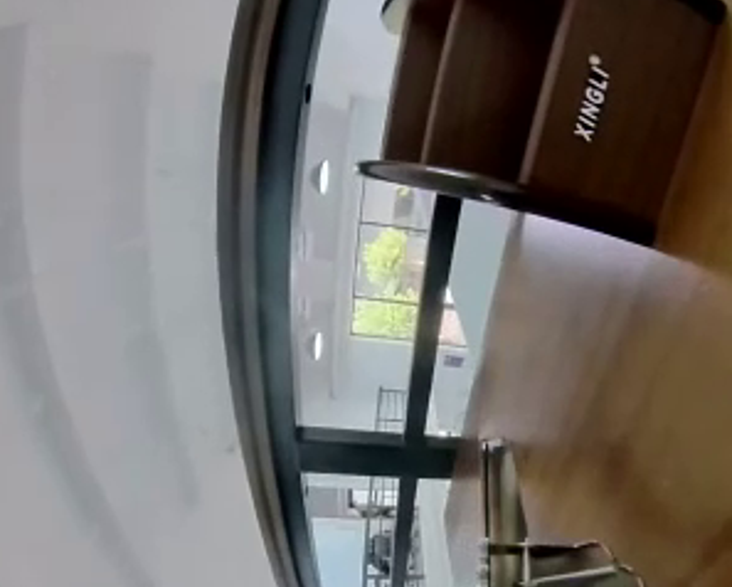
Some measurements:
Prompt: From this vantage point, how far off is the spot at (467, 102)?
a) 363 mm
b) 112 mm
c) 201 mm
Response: c

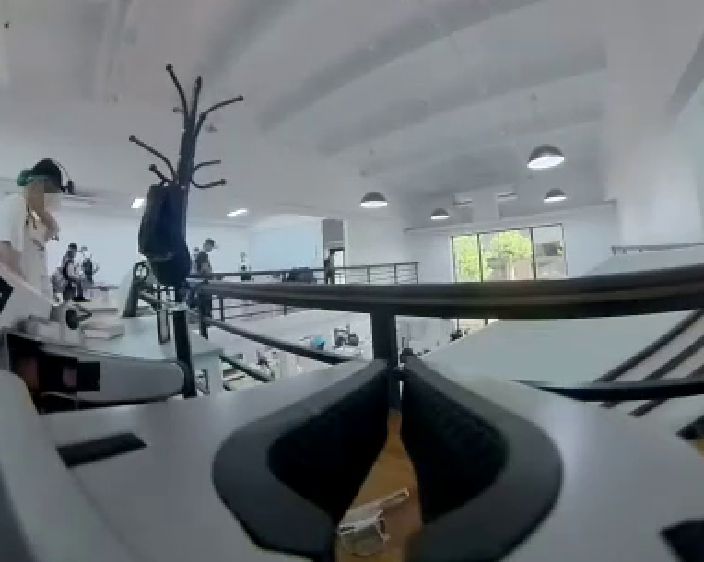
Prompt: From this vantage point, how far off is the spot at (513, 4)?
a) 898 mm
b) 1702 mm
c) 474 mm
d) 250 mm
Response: b

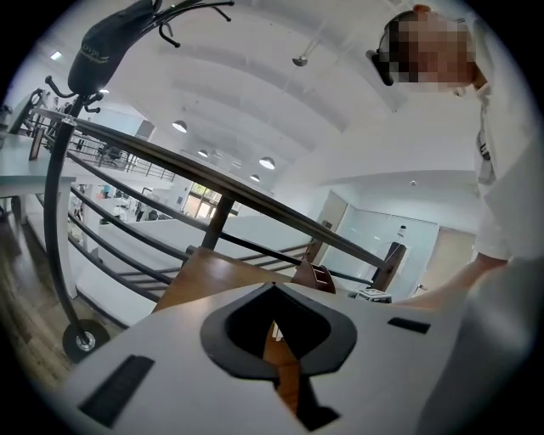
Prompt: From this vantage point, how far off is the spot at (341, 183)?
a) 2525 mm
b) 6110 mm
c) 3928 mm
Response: a

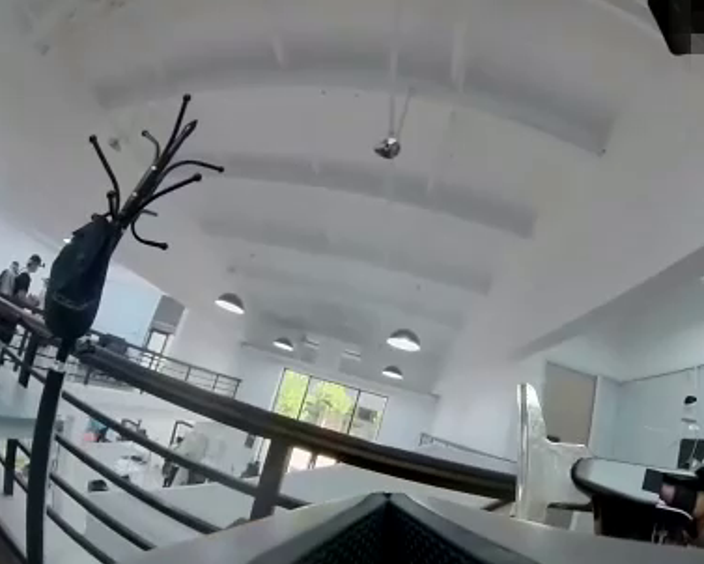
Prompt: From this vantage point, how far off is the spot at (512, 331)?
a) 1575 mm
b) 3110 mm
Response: b

